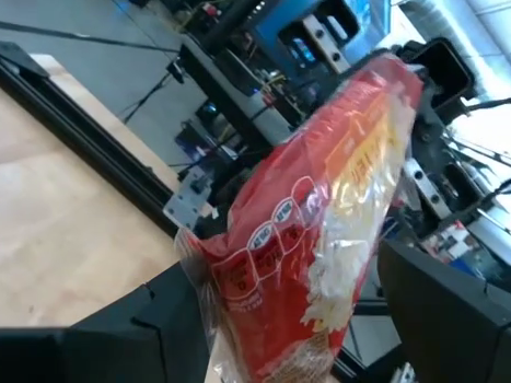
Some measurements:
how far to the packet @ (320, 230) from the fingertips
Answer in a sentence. The Euclidean distance from the gripper fingertips to the packet @ (320, 230) is 1.8 cm.
